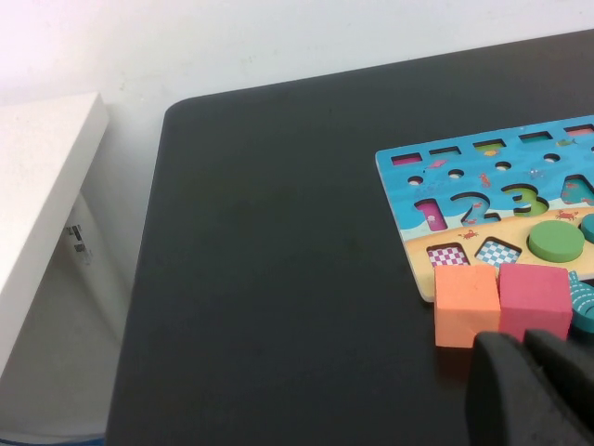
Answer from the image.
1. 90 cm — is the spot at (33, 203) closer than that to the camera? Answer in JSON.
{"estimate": true}
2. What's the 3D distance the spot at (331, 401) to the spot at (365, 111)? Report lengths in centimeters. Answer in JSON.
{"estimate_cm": 32.9}
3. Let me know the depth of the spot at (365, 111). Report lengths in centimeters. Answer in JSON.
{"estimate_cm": 56.0}
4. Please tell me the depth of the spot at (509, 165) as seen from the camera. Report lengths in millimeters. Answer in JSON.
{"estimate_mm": 461}
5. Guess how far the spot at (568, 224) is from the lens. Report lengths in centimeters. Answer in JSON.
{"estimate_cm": 38.7}
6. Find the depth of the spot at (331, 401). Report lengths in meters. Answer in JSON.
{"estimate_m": 0.313}
